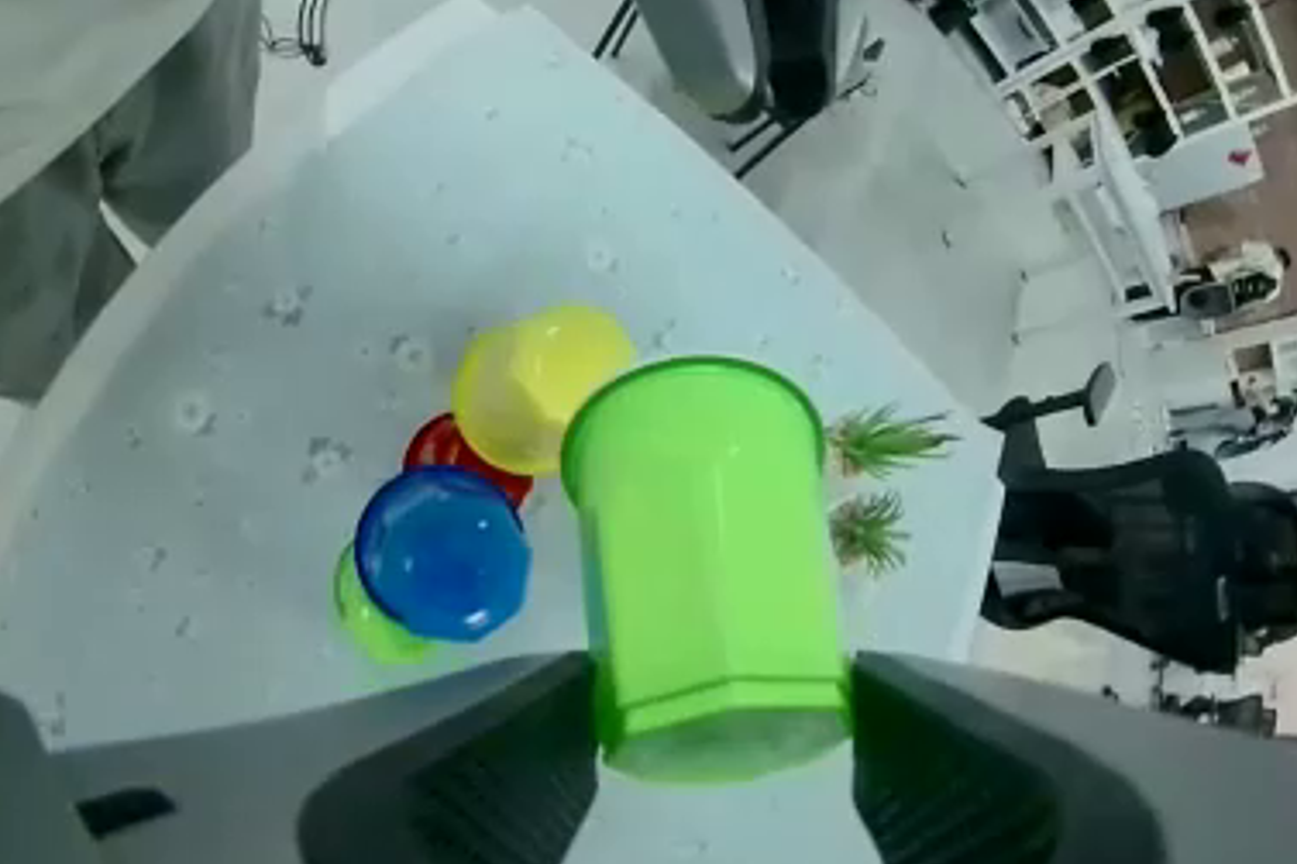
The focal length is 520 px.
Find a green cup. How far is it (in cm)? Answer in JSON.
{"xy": [693, 462], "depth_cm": 10.9}
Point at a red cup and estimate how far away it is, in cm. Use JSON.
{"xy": [438, 442], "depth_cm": 26.9}
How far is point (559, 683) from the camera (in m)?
0.095
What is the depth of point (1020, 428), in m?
1.331
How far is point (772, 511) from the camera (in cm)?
10.7
